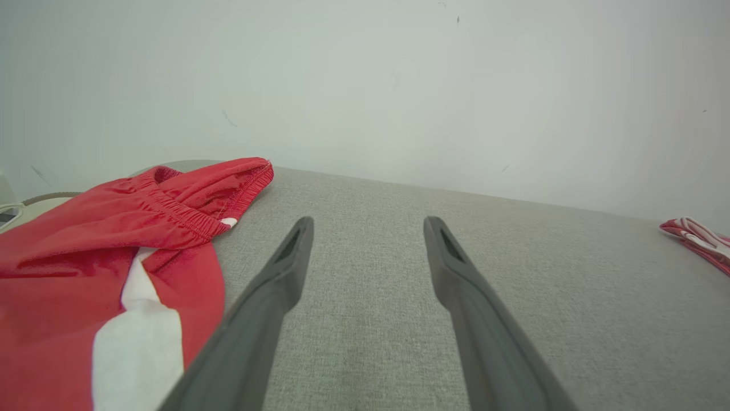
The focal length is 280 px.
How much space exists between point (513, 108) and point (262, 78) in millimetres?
459

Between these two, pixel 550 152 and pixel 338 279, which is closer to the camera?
pixel 338 279

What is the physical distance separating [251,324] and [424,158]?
0.52 m

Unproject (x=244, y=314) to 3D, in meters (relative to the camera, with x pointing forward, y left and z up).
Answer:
(0.065, 0.028, -0.028)

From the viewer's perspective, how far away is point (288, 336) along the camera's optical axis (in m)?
0.17

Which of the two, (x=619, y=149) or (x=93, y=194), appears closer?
(x=93, y=194)

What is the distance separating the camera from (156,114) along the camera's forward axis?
0.50 m

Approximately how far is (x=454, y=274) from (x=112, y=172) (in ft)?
2.37

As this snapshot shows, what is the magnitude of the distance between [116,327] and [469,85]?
545 mm

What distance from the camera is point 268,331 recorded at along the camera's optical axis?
2.65 inches

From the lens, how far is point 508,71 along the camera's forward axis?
481mm

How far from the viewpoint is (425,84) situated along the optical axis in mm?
491

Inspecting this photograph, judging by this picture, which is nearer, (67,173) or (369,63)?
(369,63)

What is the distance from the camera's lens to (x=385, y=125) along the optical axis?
521 mm

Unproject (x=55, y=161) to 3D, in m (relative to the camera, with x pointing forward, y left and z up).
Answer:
(0.536, 0.633, 0.076)

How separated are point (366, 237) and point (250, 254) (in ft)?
0.33

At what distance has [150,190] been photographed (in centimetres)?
23.4

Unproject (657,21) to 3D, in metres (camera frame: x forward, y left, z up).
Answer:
(0.443, -0.512, 0.309)

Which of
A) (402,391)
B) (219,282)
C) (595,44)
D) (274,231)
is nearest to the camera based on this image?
(402,391)

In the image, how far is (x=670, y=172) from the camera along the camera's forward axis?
569 millimetres

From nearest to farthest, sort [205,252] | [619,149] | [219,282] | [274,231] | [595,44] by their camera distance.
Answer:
[219,282] → [205,252] → [274,231] → [595,44] → [619,149]

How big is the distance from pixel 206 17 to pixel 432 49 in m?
0.38

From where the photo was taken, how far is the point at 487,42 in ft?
1.51
